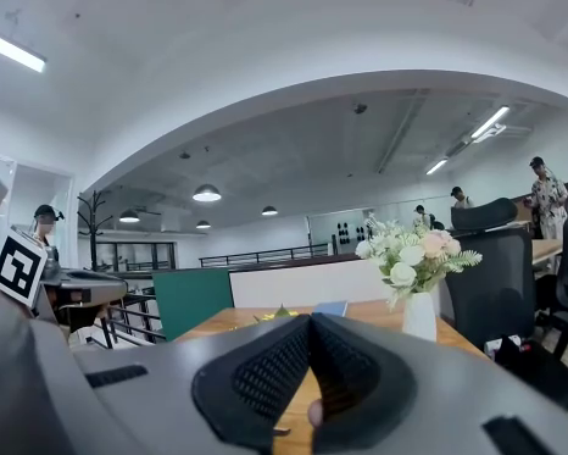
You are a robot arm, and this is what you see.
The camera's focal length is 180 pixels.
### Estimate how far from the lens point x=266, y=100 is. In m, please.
1.202

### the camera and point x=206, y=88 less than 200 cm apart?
Yep.

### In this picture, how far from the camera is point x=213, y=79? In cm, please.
131.2

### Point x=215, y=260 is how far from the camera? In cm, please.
588.1

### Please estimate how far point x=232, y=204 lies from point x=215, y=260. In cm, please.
190.2

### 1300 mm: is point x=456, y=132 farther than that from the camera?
Yep.

